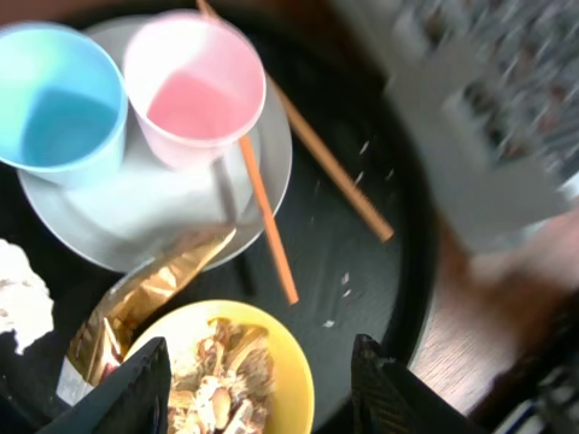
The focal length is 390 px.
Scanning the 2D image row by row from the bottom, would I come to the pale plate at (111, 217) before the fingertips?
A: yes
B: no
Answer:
B
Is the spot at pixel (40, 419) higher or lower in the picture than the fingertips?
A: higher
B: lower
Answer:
B
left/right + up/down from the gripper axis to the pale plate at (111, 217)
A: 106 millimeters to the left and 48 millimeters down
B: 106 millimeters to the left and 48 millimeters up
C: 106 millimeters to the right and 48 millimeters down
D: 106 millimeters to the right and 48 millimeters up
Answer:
A
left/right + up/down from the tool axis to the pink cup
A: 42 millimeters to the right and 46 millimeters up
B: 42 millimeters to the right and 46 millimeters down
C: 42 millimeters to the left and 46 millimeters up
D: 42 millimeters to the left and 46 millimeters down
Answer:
C
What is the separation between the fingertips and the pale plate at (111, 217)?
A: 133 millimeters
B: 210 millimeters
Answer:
B
